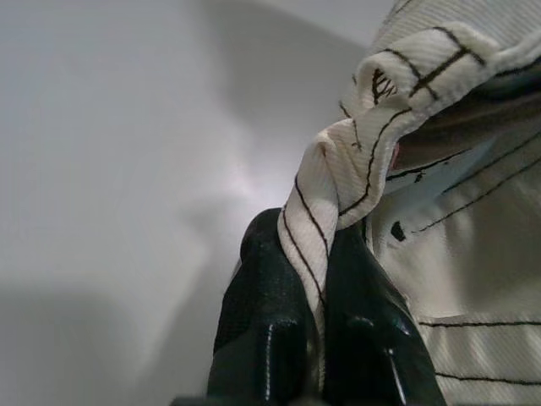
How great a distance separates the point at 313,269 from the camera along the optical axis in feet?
0.211

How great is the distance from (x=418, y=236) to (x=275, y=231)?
0.186 ft

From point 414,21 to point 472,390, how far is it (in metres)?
0.077

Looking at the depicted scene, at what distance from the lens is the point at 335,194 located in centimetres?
6.8

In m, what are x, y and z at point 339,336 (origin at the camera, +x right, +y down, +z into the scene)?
(0.011, 0.022, 0.058)

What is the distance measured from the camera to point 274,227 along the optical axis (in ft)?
0.221

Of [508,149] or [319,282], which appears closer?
[319,282]

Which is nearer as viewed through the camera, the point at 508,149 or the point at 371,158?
the point at 371,158

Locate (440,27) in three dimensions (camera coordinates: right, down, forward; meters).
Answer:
(0.030, -0.031, 0.060)

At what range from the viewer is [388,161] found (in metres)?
0.065

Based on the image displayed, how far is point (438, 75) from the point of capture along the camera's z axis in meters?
0.058

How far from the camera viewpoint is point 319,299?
6.3 cm

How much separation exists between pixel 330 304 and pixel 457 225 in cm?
6.4

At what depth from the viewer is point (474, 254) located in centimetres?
10.0

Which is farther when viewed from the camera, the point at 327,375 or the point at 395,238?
the point at 395,238

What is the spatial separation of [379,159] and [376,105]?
10mm

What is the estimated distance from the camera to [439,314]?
91 mm

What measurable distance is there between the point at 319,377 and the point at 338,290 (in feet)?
0.055

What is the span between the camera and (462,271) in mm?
98

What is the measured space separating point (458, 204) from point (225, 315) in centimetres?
8.0

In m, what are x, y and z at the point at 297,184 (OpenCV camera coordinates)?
(0.005, -0.004, 0.069)
